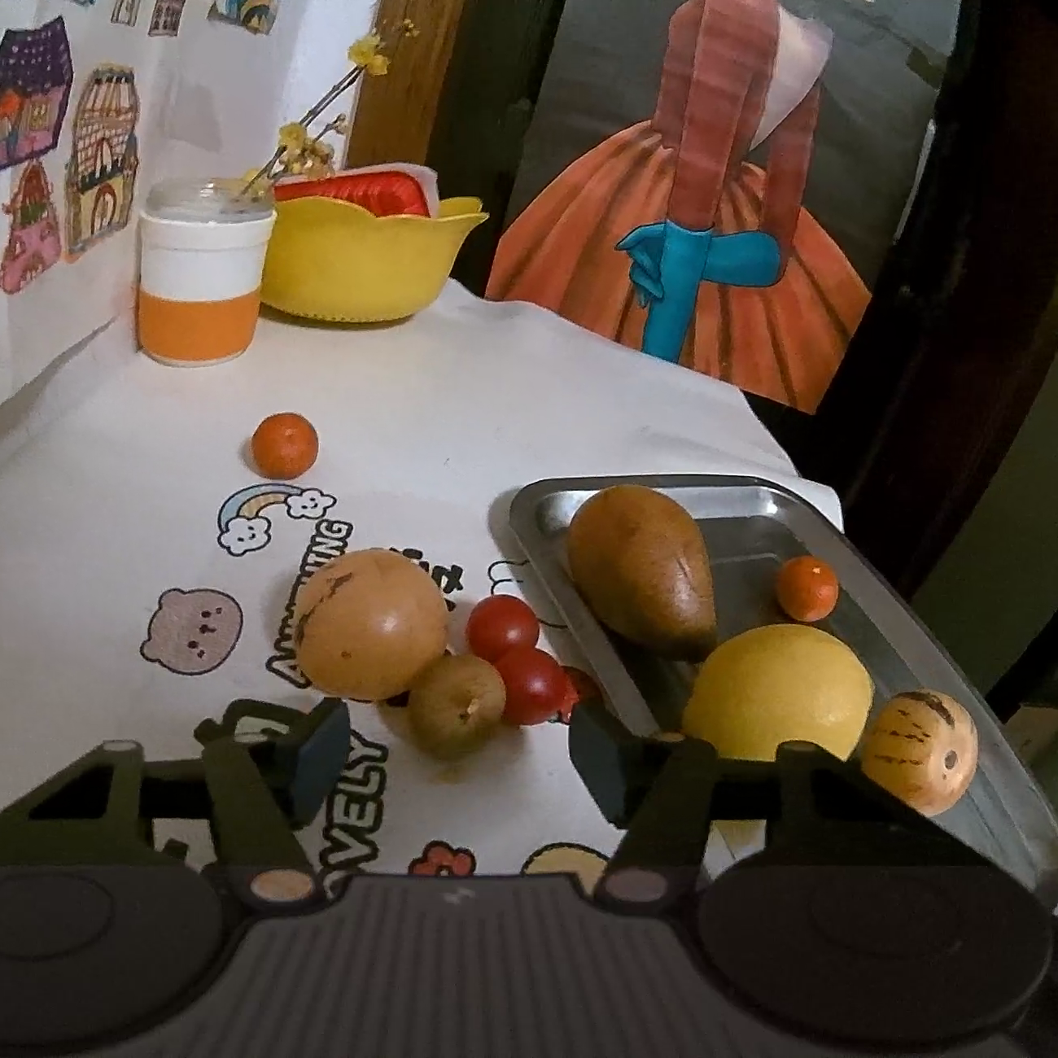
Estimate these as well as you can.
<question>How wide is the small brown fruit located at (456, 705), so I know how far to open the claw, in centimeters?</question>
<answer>3.2 cm.</answer>
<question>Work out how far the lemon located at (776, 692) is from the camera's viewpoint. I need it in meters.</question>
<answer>0.156 m.</answer>
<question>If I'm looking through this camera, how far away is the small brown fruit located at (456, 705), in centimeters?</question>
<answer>16.0 cm.</answer>
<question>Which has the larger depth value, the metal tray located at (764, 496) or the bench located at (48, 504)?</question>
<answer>The metal tray.</answer>
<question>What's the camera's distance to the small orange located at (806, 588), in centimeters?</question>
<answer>24.7 cm.</answer>
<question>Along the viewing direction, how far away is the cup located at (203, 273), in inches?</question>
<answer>11.5 in.</answer>
